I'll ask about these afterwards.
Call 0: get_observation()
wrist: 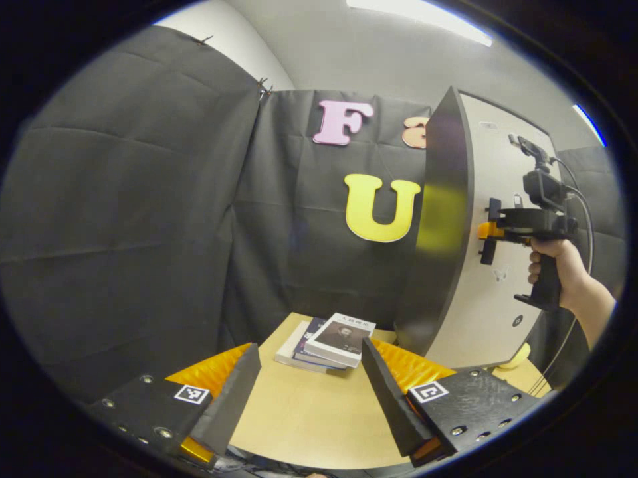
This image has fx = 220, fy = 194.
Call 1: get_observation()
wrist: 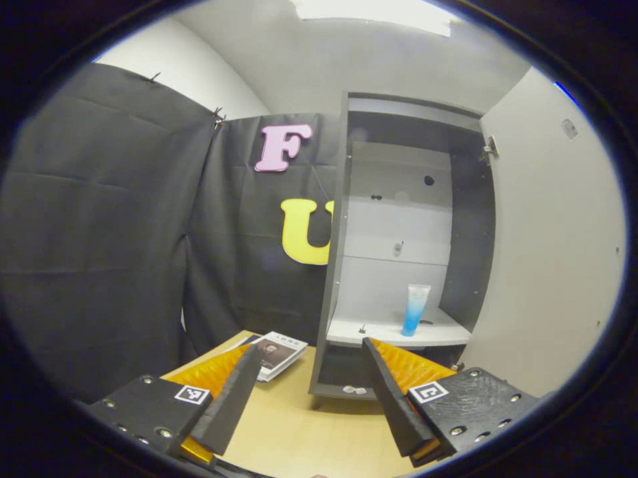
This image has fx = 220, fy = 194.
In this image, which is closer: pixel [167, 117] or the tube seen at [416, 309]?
The tube seen at [416, 309] is the nearer one.
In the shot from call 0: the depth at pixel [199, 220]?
Roughly 768 millimetres from the viewpoint.
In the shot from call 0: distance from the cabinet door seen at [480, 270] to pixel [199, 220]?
Looks like 957 millimetres.
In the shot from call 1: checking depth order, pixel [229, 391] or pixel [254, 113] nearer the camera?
That's pixel [229, 391].
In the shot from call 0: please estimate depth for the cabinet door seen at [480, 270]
366 millimetres, roughly.
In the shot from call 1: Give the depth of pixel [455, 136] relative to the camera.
Looks like 477 millimetres.
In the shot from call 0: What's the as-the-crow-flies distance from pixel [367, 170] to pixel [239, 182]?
About 645 millimetres, straight-line.
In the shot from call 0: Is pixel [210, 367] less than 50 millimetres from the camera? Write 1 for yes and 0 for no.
0
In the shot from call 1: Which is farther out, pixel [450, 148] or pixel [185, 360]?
Pixel [185, 360] is more distant.
